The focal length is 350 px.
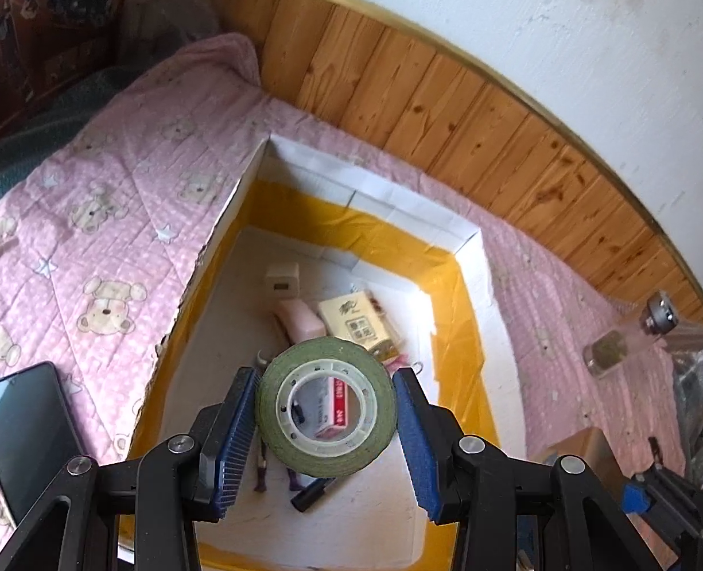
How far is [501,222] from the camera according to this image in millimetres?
626

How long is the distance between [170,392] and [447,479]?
22.8 cm

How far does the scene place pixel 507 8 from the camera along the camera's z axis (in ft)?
1.247

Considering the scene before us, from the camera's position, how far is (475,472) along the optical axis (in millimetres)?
69

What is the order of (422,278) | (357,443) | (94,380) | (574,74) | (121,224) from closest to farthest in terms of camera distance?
1. (357,443)
2. (94,380)
3. (121,224)
4. (422,278)
5. (574,74)

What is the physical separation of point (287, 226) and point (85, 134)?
30.1 cm

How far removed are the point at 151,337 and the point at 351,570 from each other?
0.247 m

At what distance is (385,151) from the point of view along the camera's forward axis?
602 millimetres

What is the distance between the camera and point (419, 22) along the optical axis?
43.6cm

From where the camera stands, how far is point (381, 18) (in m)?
0.438

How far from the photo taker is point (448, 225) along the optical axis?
13.09 inches

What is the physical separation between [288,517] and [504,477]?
0.215 metres

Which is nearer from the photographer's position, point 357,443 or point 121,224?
point 357,443

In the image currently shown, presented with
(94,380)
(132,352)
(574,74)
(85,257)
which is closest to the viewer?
(94,380)

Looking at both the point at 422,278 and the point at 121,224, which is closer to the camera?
the point at 121,224

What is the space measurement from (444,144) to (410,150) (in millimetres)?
63

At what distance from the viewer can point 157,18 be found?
0.413 m

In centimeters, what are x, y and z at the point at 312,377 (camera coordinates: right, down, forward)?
(-1.3, 3.1, 11.5)

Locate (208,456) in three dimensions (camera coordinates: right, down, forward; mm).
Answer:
(-32, 39, 70)

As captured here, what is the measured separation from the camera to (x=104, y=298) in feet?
0.822

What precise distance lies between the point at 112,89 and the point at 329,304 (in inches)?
19.36

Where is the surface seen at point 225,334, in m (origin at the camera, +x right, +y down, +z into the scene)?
(-0.105, 0.042, 0.284)

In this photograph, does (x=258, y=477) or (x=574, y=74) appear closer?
(x=258, y=477)
